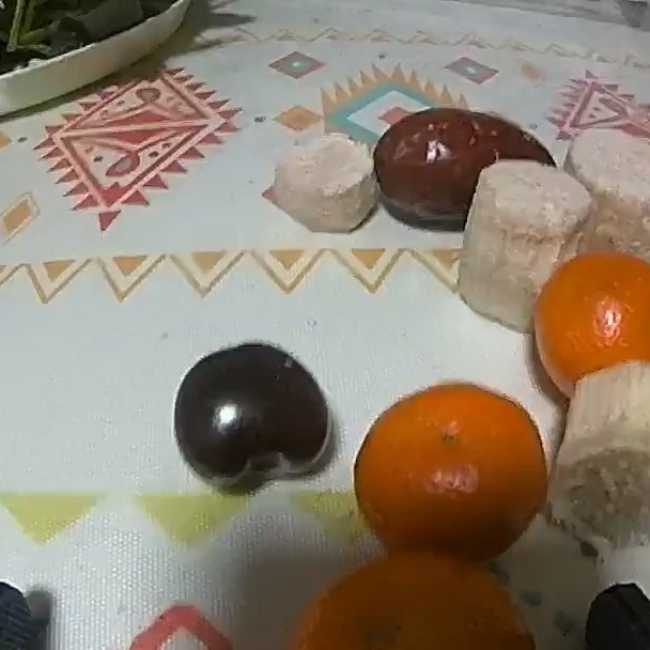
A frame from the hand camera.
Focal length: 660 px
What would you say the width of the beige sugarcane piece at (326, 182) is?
2.6cm

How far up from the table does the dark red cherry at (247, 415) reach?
2.4cm

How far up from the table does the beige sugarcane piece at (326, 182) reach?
1.8cm

